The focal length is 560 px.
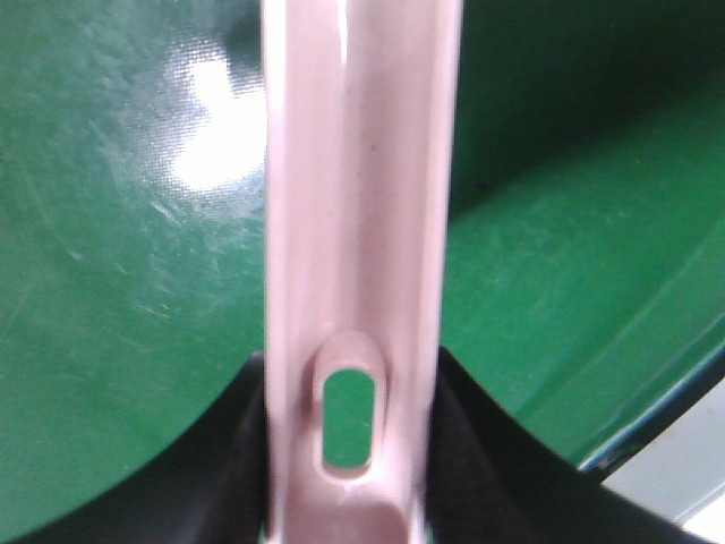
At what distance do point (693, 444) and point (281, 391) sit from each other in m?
0.169

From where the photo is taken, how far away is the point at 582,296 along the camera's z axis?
194 millimetres

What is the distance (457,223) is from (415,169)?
0.272 ft

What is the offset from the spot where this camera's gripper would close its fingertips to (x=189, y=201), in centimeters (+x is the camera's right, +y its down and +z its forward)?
(-5.2, -4.5, 6.2)

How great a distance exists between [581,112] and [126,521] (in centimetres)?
15.2

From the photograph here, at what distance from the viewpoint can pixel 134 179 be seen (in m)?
0.179

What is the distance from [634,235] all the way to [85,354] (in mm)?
203

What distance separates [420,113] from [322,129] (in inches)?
0.73

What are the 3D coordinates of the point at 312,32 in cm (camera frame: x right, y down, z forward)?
(-0.6, -3.8, 9.9)

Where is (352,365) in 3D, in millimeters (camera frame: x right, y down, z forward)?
(1, 23, 108)

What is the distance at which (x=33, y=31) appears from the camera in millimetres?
158

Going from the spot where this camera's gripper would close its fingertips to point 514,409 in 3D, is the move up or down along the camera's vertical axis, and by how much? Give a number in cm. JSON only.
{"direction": "down", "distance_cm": 3.4}

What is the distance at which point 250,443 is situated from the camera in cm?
8.7

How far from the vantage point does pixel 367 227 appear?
0.112 meters

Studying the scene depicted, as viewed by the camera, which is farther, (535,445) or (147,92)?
(147,92)

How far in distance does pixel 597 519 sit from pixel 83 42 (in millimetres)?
166

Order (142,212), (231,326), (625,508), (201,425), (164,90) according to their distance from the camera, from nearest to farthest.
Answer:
(625,508) → (201,425) → (164,90) → (142,212) → (231,326)

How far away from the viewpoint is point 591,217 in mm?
179

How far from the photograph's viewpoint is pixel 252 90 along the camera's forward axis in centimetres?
16.4

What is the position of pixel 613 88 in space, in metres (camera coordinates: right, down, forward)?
(0.074, -0.045, 0.158)

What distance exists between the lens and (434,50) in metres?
0.101

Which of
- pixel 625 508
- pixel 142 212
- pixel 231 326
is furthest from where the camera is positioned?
pixel 231 326

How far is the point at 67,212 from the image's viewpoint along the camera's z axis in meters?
0.187

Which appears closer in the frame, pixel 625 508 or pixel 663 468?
pixel 625 508

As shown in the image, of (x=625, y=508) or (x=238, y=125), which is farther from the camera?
(x=238, y=125)

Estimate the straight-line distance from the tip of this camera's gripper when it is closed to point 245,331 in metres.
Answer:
0.097

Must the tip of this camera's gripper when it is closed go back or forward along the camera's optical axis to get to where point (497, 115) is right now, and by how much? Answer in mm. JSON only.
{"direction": "forward", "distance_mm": 44}
